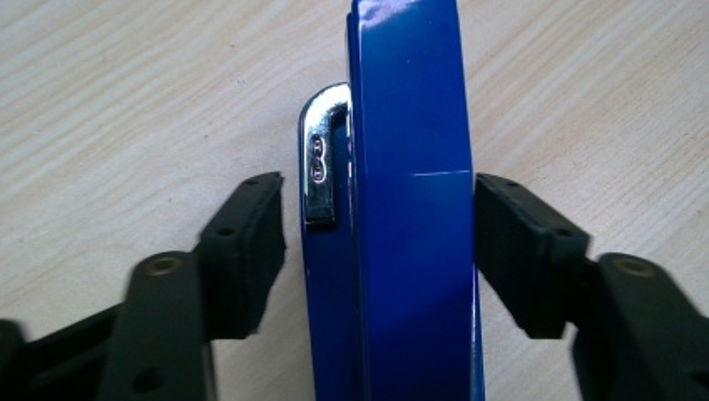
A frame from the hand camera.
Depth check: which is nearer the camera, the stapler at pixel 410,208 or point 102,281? stapler at pixel 410,208
